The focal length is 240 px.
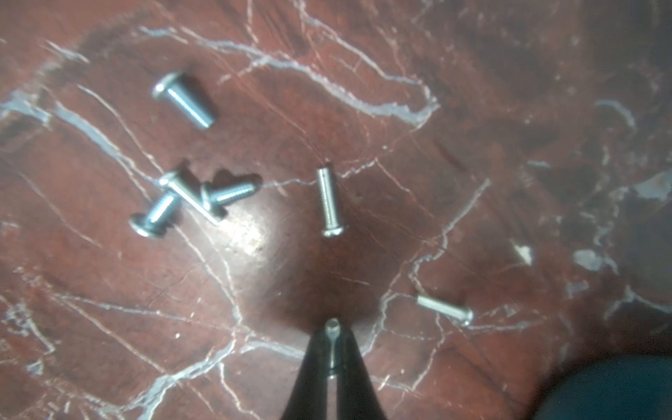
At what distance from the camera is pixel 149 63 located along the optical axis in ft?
0.237

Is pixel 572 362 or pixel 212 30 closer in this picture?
pixel 212 30

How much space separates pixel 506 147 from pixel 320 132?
0.064 metres

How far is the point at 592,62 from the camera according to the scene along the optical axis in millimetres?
74

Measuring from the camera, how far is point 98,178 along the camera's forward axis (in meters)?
0.081

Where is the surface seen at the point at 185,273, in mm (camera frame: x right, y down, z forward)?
(-57, 24, 92)

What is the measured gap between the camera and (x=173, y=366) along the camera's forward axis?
10.4cm

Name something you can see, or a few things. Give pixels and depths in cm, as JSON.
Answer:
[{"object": "seventh screw", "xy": [332, 345], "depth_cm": 9.8}]

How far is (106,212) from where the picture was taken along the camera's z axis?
0.085 m

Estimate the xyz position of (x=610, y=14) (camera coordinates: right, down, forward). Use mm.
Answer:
(84, -54, 71)

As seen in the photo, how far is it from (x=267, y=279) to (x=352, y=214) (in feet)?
0.136

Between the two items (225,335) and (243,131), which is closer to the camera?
(243,131)

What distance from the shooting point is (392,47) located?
0.237 feet

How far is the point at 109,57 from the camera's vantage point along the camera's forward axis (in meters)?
0.072

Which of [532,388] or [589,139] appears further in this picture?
[532,388]

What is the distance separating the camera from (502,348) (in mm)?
105

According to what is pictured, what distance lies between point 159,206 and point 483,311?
0.131m

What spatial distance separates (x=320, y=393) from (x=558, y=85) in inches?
4.48
